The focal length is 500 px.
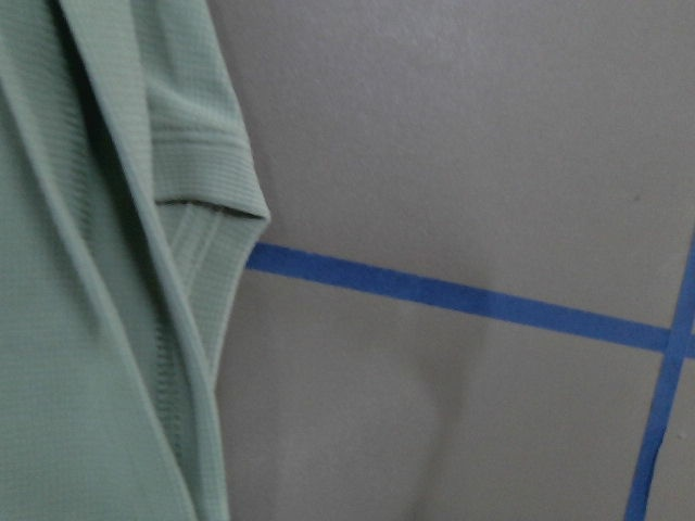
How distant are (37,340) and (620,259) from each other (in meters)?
0.21

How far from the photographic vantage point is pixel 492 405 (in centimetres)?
19.1

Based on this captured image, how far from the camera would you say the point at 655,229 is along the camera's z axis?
199 mm

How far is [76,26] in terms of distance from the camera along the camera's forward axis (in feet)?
0.47

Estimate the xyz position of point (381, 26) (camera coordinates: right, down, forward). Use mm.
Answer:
(11, -80, 172)

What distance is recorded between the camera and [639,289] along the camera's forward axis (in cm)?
19.9

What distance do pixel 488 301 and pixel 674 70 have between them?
11.7cm

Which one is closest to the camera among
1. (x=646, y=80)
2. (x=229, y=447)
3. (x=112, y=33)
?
(x=112, y=33)

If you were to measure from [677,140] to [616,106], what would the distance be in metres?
0.03

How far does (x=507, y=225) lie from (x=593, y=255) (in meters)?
0.04

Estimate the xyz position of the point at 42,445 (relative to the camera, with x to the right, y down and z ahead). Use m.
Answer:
(-0.097, 0.059, 0.158)

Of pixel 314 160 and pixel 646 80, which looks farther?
pixel 646 80

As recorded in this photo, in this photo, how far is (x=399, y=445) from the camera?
0.18 meters

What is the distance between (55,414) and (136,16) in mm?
127

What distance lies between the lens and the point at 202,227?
0.533 ft

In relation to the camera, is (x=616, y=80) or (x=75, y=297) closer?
(x=75, y=297)

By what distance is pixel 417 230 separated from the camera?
0.18 m

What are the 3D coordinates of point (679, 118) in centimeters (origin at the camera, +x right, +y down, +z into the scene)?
(13.0, -5.5, 19.7)

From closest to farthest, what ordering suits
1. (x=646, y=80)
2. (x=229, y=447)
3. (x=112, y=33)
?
(x=112, y=33), (x=229, y=447), (x=646, y=80)

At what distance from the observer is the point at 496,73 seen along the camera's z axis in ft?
0.59

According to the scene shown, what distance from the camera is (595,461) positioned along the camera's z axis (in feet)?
0.66
